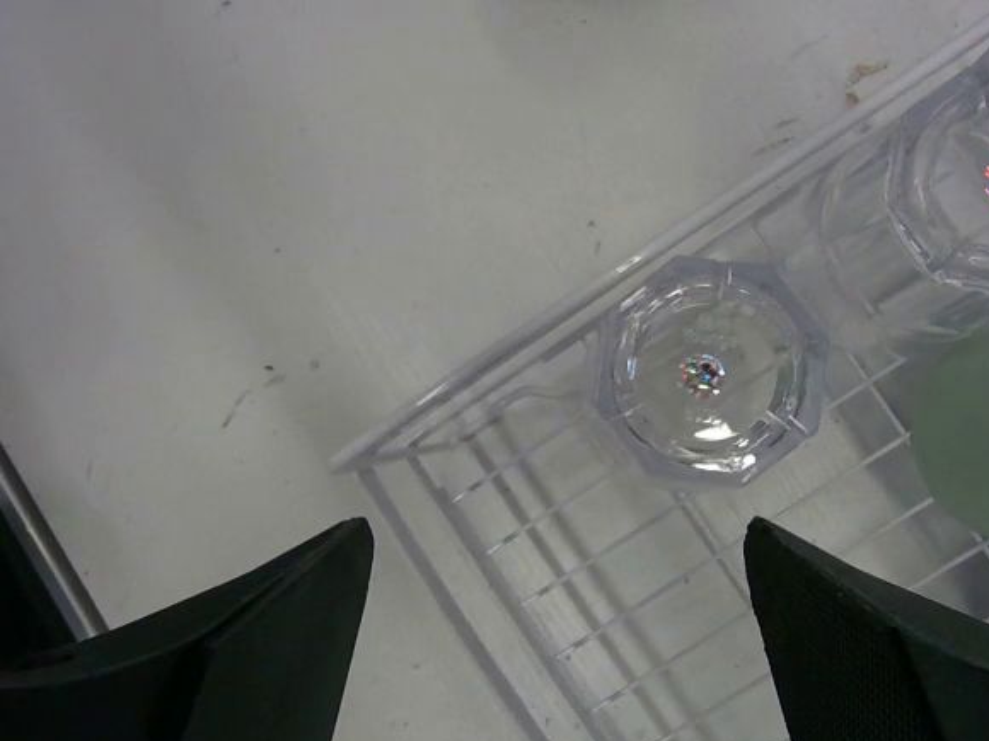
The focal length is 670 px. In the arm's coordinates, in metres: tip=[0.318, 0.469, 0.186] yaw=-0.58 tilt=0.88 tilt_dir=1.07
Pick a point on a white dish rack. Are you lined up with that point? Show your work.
White dish rack: at (589, 583)
Going straight down, the gripper lands at: (591, 456)
Offset right in the picture ~ -0.002 m
Offset up in the picture ~ -0.061 m
Picture right, in the arm's axes = (cos(yaw), sin(yaw)) = (cos(-0.58), sin(-0.58)) = (0.836, -0.548)
Picture up, in the arm's axes = (-sin(yaw), cos(yaw)) = (0.548, 0.836)
Move = offset right * picture right + offset up * picture up = -0.002 * (0.836, -0.548) + (-0.061) * (0.548, 0.836) = (-0.035, -0.050) m
Goal = tip + move = (0.318, 0.469) + (-0.035, -0.050) = (0.283, 0.419) m
Length of the move = sqrt((-0.035)**2 + (-0.050)**2) = 0.061 m
Lined up (within 0.02 m)? 0.061 >= 0.02, so no
